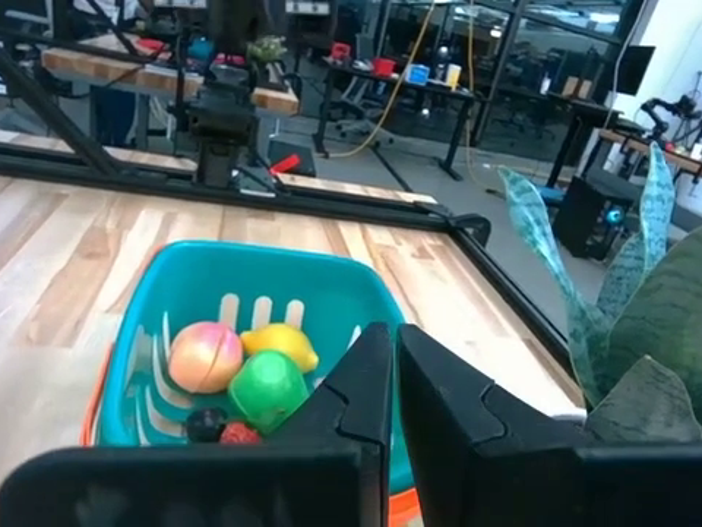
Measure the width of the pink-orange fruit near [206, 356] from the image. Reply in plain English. It's about 6.0 cm across.
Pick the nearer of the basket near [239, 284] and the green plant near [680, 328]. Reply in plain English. Going with the green plant.
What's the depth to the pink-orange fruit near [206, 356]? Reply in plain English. Maybe 41.0 cm.
